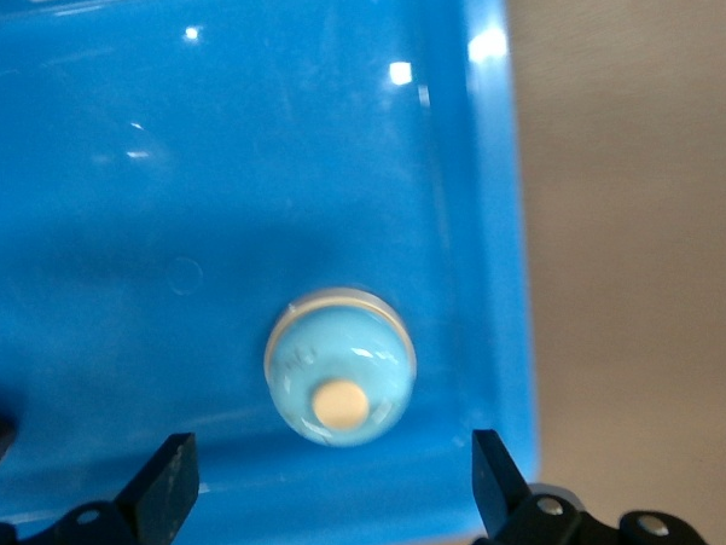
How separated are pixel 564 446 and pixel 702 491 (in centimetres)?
8.6

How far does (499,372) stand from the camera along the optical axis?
0.626 feet

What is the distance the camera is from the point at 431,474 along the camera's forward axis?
0.22 metres

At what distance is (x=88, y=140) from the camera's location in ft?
0.62

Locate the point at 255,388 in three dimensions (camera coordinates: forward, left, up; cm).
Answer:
(22.2, 5.1, -5.5)

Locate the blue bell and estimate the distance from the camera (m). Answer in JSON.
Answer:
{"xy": [340, 365], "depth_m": 0.180}

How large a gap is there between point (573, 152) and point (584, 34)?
0.05 m

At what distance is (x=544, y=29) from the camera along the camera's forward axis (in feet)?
0.62

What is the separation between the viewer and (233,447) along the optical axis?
22.9 cm

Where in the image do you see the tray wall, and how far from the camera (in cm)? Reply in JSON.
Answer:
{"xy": [489, 221], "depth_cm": 17.4}

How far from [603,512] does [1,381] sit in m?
0.31

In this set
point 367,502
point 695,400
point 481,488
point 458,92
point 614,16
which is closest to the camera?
point 481,488

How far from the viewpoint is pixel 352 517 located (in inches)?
8.26

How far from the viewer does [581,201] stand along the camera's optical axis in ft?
0.68

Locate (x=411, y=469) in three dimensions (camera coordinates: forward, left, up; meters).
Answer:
(0.223, -0.023, -0.094)

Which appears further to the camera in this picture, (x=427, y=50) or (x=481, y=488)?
(x=427, y=50)

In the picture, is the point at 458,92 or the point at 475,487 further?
the point at 458,92

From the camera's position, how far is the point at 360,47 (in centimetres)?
18.3

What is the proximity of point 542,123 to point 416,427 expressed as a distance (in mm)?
151
